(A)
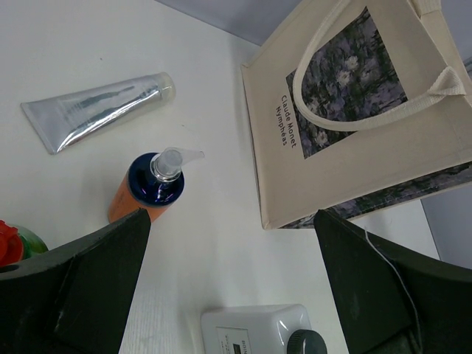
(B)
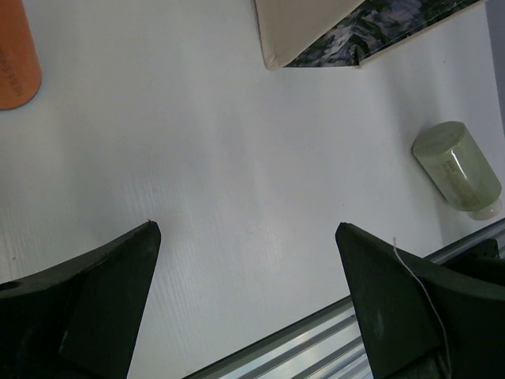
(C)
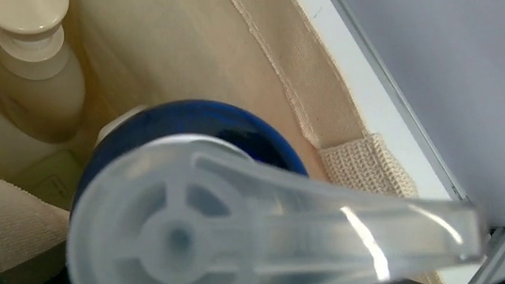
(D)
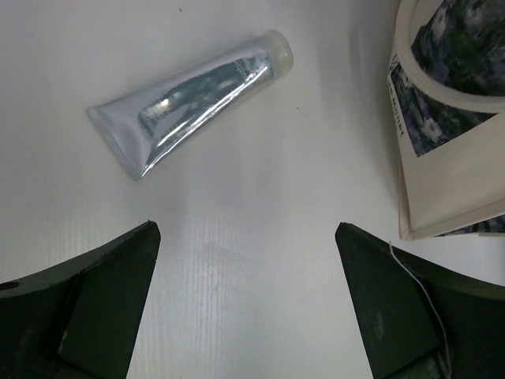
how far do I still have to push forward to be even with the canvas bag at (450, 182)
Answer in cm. 13.4 centimeters
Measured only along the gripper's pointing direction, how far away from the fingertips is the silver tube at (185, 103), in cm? 16.9 centimeters
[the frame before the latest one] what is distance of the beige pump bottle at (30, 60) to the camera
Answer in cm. 23.3 centimeters
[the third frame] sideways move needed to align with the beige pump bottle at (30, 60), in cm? Left: 11.1 centimeters
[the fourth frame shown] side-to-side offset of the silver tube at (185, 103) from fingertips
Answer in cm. Left: 6.3 centimeters
